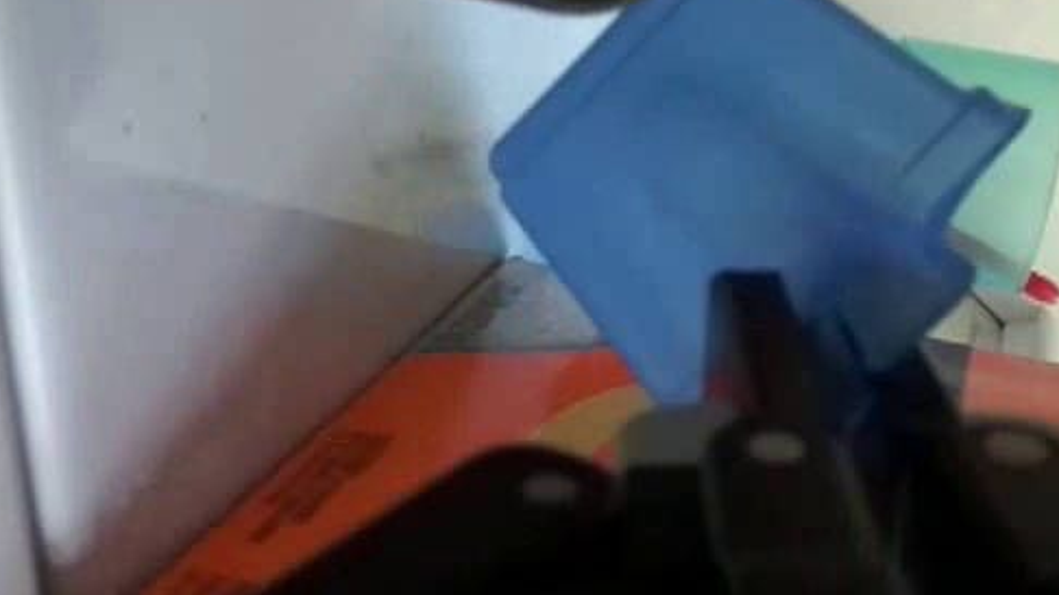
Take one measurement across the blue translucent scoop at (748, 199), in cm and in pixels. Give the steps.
Physical span ≈ 4.8 cm
Edge pixels: (608, 340), (900, 48)
Span in the image = sqrt((900 - 608)^2 + (340 - 48)^2) = 413 px
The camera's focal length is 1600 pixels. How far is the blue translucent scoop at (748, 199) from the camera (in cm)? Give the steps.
Distance from the camera = focal length * physical span / span in the image = 1600 * 4.8 / 413 = 18.6 cm
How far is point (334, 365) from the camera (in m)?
0.323
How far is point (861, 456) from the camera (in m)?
0.134
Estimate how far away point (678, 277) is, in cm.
17.9
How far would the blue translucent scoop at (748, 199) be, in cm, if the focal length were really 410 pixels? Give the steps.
Distance from the camera = focal length * physical span / span in the image = 410 * 4.8 / 413 = 4.8 cm
